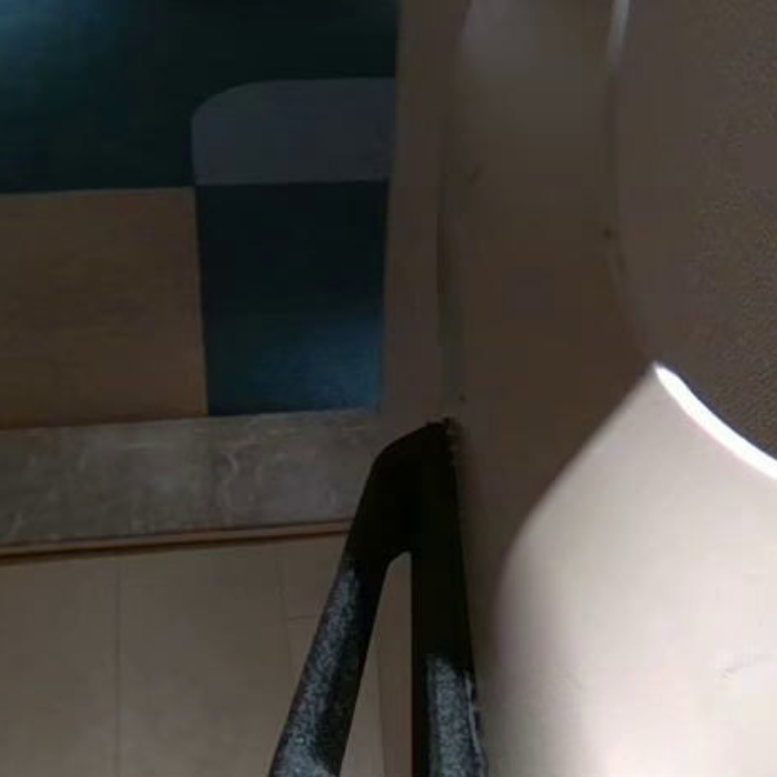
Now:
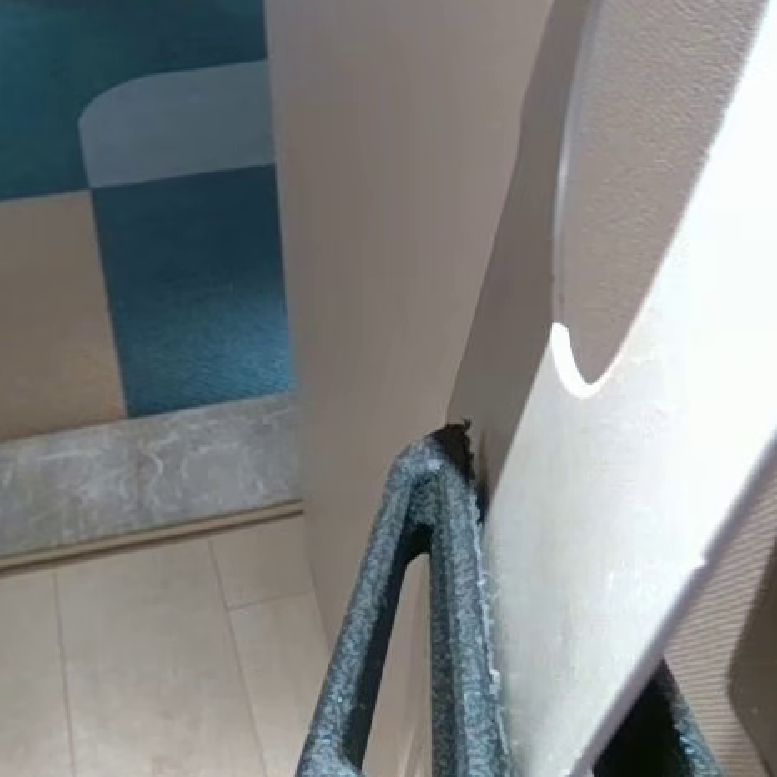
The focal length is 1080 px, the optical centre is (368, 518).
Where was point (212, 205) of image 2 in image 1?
[314, 214]
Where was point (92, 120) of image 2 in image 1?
[205, 119]
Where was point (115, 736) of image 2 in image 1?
[161, 732]
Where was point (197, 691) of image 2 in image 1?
[247, 697]
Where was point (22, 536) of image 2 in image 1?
[91, 521]
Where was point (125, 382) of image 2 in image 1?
[209, 380]
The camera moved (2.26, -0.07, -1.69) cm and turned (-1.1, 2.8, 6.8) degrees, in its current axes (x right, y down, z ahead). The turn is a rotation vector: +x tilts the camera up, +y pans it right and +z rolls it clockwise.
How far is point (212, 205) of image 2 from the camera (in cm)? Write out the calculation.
Same point in image 1: (314, 214)
Lens distortion: small
Corrected for the turn = (314, 214) rotated by (1.1, -2.8, -6.8) degrees = (223, 202)
Shift in x = 223 − 212 = 11 px
Pixels from centre = 223 − 368 = -145 px
Depth = (focal length × move right − pixels from centre × move ahead) / shift = (1080 × 2.26 − (-145) × (-1.69)) / 11 = (2440.8 − 245.05) / 11 = 2195.75 / 11 = 199.6 cm
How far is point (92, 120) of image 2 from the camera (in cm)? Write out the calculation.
Same point in image 1: (205, 119)
Lens distortion: small
Corrected for the turn = (205, 119) rotated by (1.1, -2.8, -6.8) degrees = (101, 117)
Shift in x = 101 − 92 = 9 px, too small to triangulate
Depth ≈ 226.7 cm
